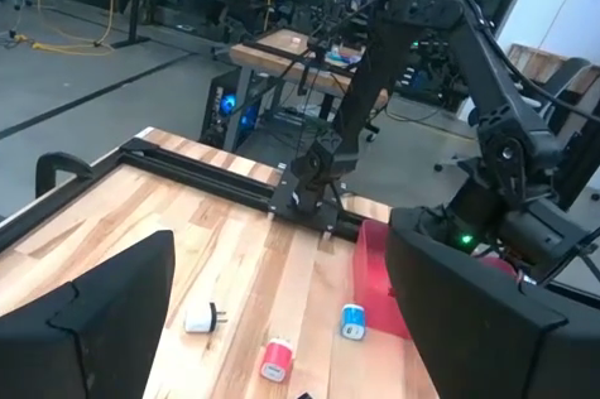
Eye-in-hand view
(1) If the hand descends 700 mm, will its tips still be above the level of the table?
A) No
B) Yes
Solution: A) No
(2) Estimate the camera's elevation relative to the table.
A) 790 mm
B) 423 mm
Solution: B) 423 mm
